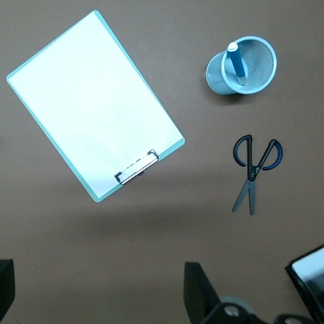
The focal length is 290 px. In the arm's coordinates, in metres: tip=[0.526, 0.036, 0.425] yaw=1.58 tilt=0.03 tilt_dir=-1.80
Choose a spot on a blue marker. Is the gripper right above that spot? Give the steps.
Blue marker: pixel (238, 64)
Going straight down, the gripper lands at: (119, 170)
Gap right in the picture ≈ 0.206 m
Gap up in the picture ≈ 0.188 m
Picture right, in the arm's axes = (cos(yaw), sin(yaw)) = (cos(1.58), sin(1.58)) = (-0.009, 1.000)
Picture up, in the arm's axes = (-sin(yaw), cos(yaw)) = (-1.000, -0.009)
Move = gap right × picture right + gap up × picture up = 0.206 × (-0.009, 1.000) + 0.188 × (-1.000, -0.009) = (-0.190, 0.204) m
New position = tip + move = (0.526, 0.036) + (-0.190, 0.204) = (0.336, 0.240) m
Length of the move = √((-0.190)² + 0.204²) = 0.279 m
Lined up (within 0.02 m)? 0.279 ≥ 0.02, so no
